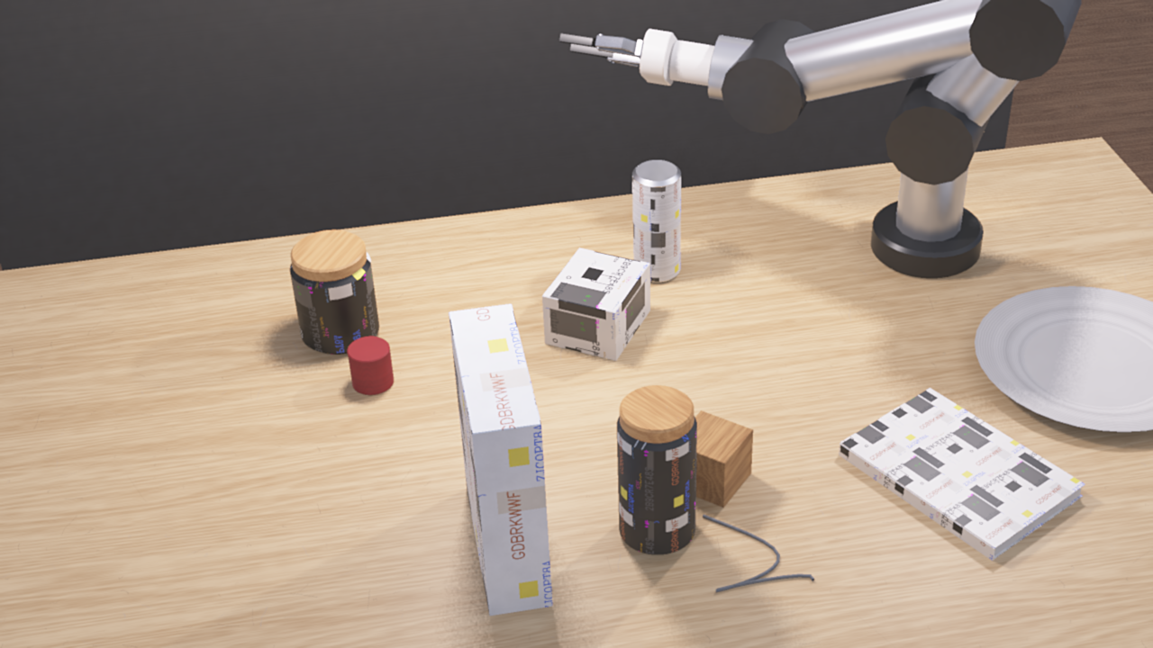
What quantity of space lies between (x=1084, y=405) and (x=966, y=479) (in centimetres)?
18.3

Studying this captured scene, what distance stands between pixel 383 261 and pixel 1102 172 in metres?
0.884

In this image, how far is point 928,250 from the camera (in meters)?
1.739

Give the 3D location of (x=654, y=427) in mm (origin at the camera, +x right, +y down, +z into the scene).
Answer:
(66, 89, 1334)

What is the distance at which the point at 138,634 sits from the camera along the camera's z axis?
136.6 centimetres

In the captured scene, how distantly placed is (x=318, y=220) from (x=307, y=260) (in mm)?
579

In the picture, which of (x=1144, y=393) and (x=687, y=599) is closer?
(x=687, y=599)

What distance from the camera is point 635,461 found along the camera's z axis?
135.5 cm

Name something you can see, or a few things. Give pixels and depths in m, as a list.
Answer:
- jar (657,470): 1.353 m
- cylinder (370,365): 1.598 m

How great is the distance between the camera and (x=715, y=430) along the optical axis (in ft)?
4.832

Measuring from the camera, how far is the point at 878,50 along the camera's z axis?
1666 mm

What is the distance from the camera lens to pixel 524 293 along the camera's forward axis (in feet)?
5.772

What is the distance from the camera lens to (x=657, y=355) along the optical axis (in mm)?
1661

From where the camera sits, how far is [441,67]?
2092 mm

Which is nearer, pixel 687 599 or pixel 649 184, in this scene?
pixel 687 599

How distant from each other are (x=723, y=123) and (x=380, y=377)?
0.807m

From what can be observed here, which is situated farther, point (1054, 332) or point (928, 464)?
point (1054, 332)

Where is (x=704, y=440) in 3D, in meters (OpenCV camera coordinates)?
(0.120, 0.109, 1.462)
